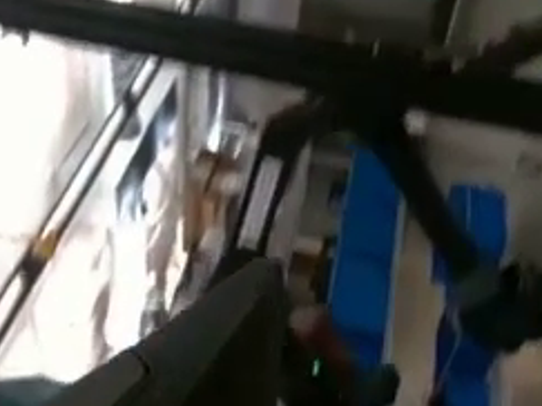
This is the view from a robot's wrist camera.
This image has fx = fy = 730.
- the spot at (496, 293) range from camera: 0.68 m
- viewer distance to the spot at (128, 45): 0.56 m
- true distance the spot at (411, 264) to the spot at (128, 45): 3.22 m
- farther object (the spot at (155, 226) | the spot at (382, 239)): the spot at (155, 226)
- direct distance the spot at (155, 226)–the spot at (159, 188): 0.24 m
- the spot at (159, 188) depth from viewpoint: 4.53 m
